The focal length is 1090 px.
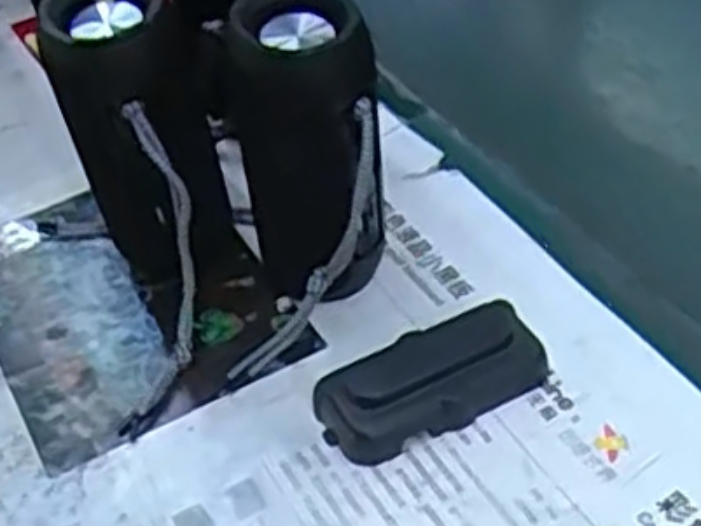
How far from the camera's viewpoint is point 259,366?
53.9 cm

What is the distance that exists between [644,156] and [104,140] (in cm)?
30.6

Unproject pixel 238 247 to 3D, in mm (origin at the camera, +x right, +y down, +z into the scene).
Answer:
(-61, -8, 598)

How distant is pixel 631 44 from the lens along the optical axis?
1075 mm

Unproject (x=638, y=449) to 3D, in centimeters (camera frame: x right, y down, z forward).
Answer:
(12.8, 8.3, 47.1)

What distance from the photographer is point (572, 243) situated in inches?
22.42

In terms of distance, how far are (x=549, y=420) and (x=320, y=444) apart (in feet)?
0.35

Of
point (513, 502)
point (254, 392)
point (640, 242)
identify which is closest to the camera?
point (513, 502)

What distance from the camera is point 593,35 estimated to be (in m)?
1.07

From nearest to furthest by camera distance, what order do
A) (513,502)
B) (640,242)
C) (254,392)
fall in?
(513,502) → (254,392) → (640,242)

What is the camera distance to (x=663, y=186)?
0.62m

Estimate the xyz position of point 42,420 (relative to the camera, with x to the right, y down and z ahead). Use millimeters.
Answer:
(-149, 76, 532)

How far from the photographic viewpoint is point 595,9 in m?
1.07

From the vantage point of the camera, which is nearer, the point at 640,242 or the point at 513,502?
the point at 513,502

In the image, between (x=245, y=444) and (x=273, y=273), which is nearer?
(x=245, y=444)

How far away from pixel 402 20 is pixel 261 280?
1.377ft

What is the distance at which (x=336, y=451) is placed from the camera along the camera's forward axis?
0.50 metres

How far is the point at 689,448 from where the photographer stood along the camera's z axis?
467mm

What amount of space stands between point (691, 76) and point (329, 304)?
662 millimetres

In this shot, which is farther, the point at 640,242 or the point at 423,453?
the point at 640,242

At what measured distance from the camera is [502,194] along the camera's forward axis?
0.60 meters

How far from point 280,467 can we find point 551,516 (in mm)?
125

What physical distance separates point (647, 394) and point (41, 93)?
489 millimetres
